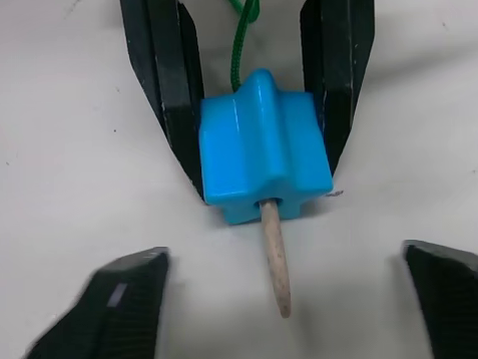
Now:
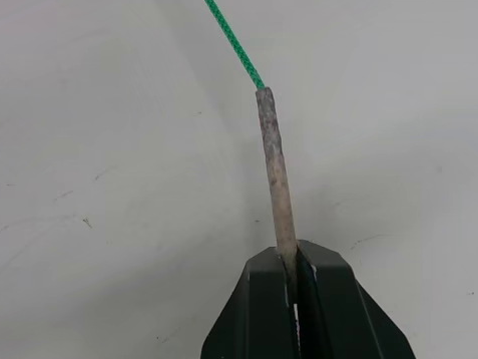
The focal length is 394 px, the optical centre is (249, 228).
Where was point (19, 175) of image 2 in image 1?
out of view
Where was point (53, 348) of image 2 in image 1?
out of view
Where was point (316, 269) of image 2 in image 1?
on the gripper
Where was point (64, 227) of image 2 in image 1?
out of view
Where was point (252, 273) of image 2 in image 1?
on the gripper
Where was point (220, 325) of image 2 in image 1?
on the gripper
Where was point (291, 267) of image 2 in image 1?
on the gripper
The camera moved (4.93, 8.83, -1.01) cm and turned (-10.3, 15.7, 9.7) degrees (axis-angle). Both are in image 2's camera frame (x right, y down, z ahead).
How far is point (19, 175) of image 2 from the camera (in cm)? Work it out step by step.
In image 1: out of view, so can't triangulate
Depth ~ 11.2 cm
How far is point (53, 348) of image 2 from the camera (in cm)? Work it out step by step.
In image 1: out of view, so can't triangulate
Depth ~ 10.5 cm
